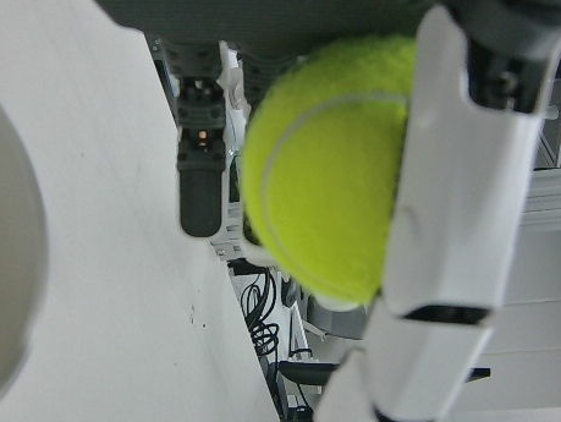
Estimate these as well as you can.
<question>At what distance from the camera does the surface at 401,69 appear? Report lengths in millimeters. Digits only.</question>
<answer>96</answer>
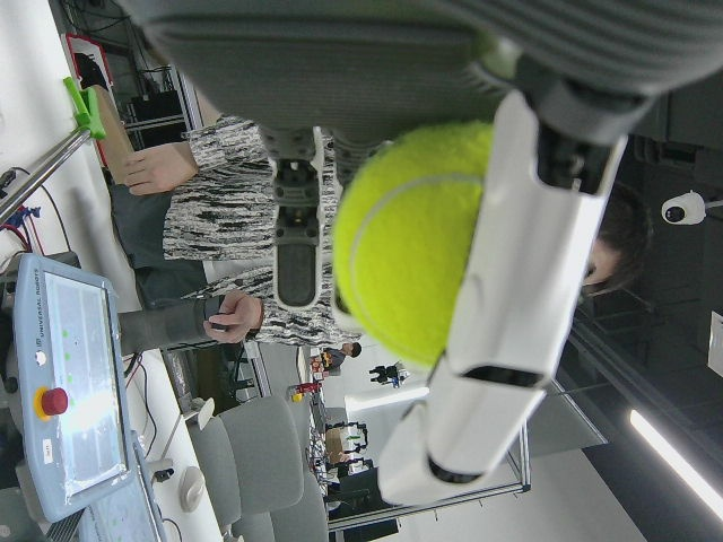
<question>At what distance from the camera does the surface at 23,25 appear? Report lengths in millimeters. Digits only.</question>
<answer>895</answer>
